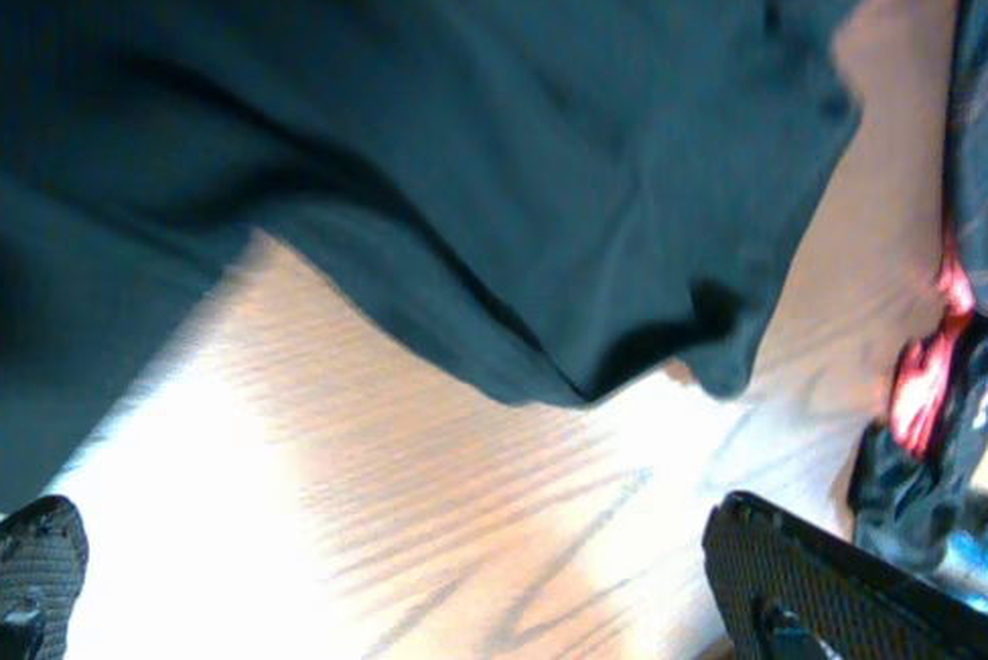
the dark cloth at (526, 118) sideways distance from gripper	Right: 1.6 in
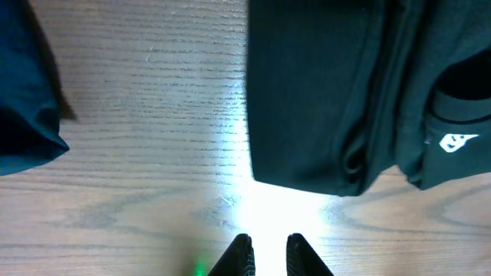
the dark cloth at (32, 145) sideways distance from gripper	Left: 4.8 in
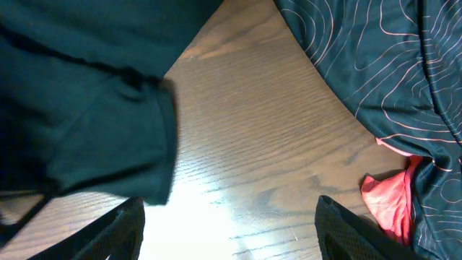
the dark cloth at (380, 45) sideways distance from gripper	Right: 7.0 in
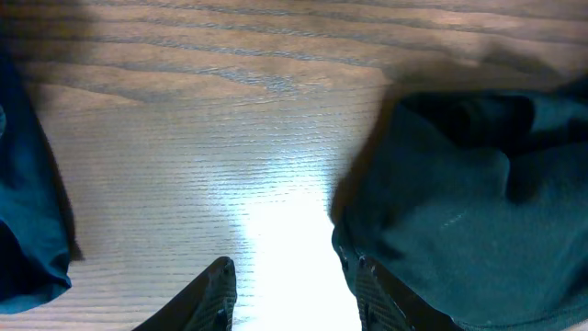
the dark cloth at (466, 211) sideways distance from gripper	Right: 3.7 in
